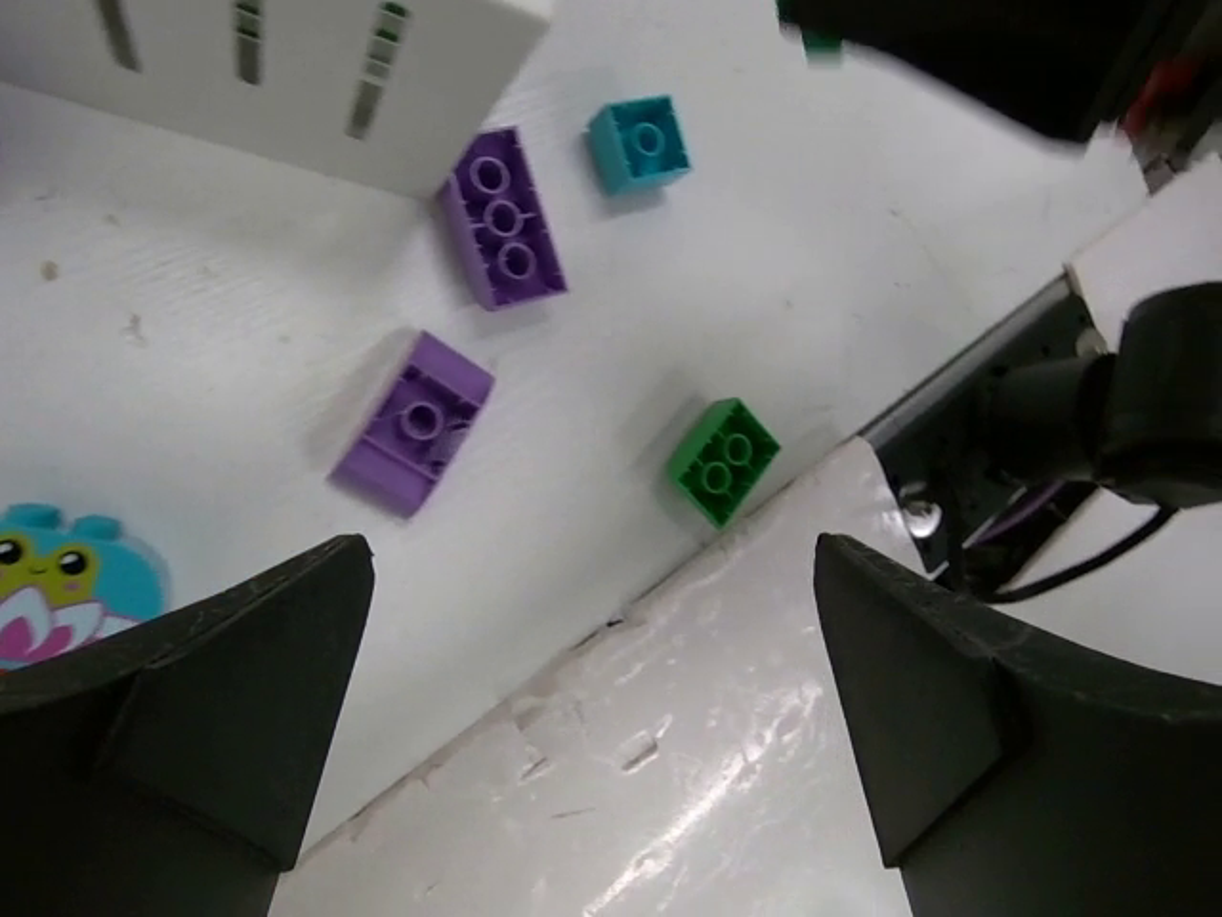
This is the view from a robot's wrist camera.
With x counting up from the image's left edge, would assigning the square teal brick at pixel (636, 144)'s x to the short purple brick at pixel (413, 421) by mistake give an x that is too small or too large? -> Too large.
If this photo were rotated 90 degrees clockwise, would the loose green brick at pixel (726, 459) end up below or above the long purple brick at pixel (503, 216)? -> Below.
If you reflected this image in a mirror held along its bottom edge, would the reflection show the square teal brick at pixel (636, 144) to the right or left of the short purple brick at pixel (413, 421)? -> Right.
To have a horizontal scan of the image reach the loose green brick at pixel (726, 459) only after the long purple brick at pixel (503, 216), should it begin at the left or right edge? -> Left.
